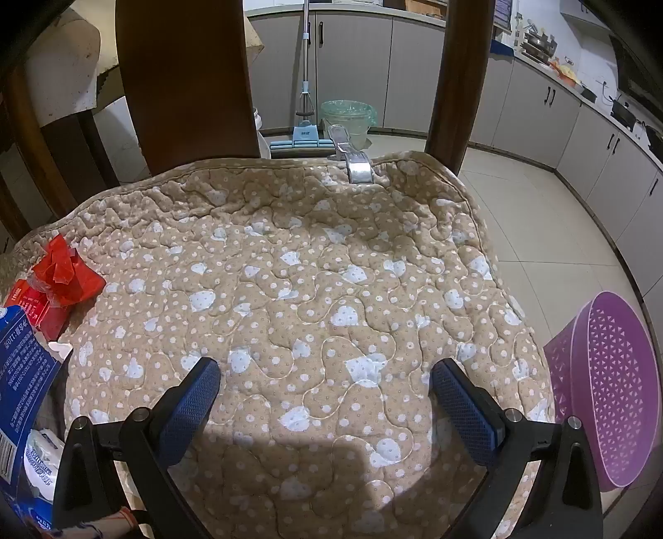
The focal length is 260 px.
The straight-line distance between the metal clip at column 352, row 156 and the point at column 220, row 219 is 5 in.
The estimated depth of the metal clip at column 352, row 156 from the camera is 8 in.
The lined bin at column 348, row 120 has a depth from the camera of 38 in.
The z-distance from the camera to the mop at column 305, row 83 is 33 in.
Between the point at column 204, row 183 and the point at column 402, row 78, the object deeper in the scene is the point at column 402, row 78.
The 3D distance between the mop at column 305, row 83 and the lined bin at column 348, row 120 comes to 10 in.
The camera is separated from the point at column 220, row 219 by 7 in.
From the camera, the point at column 228, row 129 is more distant than the point at column 202, row 458 by 2 in.
